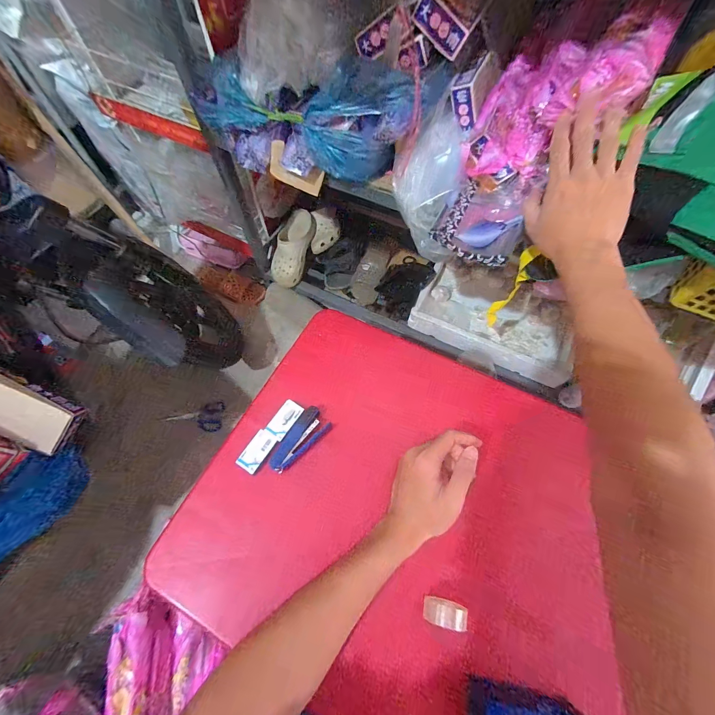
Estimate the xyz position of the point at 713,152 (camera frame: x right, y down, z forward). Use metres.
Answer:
(0.385, -0.222, 0.340)

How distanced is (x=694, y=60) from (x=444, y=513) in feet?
2.22

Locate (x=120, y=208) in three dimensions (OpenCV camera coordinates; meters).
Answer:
(-0.916, -0.576, 1.214)

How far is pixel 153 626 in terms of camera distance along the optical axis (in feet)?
1.97

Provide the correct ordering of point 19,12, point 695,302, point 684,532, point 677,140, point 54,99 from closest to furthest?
point 684,532 → point 677,140 → point 695,302 → point 19,12 → point 54,99

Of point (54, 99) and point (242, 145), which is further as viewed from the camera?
point (54, 99)

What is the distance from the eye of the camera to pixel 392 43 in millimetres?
468

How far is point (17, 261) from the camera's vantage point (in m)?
0.55

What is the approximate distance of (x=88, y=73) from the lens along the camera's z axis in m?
0.84

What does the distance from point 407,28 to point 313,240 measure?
2.014 ft

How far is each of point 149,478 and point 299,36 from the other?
3.486 ft

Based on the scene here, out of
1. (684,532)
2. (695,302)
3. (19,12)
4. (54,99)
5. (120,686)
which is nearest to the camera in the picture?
(684,532)

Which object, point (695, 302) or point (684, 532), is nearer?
point (684, 532)

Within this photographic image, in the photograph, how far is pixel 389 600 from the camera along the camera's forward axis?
15.23 inches

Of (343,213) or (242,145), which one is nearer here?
(242,145)

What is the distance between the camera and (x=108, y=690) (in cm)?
54.7

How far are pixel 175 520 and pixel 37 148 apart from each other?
1363 mm

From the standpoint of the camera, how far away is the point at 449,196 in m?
0.51

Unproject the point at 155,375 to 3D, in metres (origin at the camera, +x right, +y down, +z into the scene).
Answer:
(-0.559, 0.051, 0.868)

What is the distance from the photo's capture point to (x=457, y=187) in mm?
516

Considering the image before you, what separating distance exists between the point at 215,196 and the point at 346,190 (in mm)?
418

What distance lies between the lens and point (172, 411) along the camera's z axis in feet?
3.01

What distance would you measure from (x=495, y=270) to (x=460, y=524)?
2.423ft
